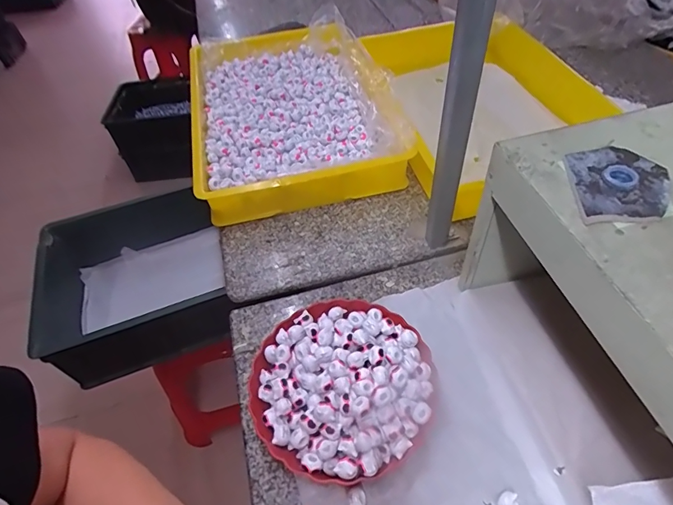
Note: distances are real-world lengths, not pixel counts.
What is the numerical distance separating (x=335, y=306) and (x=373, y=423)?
180 mm

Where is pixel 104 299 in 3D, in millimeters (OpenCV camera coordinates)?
(-575, 117, 1041)

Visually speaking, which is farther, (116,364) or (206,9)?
(206,9)

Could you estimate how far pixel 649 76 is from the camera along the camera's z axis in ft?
3.432

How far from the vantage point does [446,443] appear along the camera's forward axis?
55.3cm

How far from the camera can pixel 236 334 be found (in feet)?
2.203

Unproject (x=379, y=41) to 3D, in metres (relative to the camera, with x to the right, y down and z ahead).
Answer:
(0.110, -0.532, 1.063)

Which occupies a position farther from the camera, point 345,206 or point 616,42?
point 616,42

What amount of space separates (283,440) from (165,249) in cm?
75.2

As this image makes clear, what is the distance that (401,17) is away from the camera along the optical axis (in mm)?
1371

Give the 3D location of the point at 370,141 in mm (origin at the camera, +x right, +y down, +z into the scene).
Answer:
(68, -223, 843)

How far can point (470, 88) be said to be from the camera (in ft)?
1.680

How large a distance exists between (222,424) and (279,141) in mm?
859

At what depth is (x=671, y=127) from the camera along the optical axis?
0.471 meters

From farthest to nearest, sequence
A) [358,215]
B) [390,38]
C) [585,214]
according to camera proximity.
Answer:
[390,38], [358,215], [585,214]

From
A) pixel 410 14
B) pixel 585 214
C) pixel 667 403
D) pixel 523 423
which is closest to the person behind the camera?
pixel 667 403

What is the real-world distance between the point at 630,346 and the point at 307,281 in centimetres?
48.5

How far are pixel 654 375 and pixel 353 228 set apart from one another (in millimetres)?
536

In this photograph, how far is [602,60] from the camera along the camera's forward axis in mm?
1108

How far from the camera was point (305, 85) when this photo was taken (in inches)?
39.96

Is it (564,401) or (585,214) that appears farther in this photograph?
(564,401)

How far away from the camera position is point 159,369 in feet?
3.170

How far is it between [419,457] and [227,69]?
99.1 centimetres
